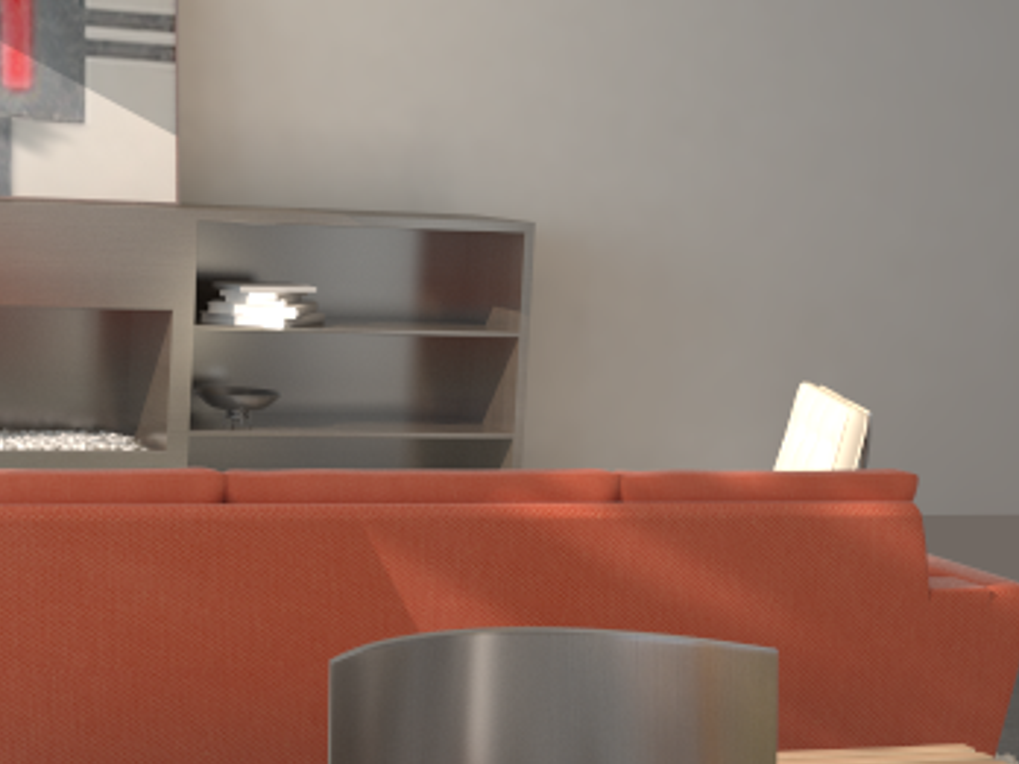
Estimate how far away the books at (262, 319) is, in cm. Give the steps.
Endpoints: (199, 319), (326, 320)
True span ≈ 44.3 cm
Span in pixels = √((326 − 199)² + (320 − 319)²) = 127 px
Focal length ≈ 2600 px
Depth = focal length × true span / span in pixels = 2600 × 44.3 / 127 = 906.9 cm
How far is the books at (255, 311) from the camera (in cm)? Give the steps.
Endpoints: (204, 312), (320, 312)
True span ≈ 40.3 cm
Span in pixels = 320 − 204 = 116 px
Depth = focal length × true span / span in pixels = 2600 × 40.3 / 116 = 903.3 cm
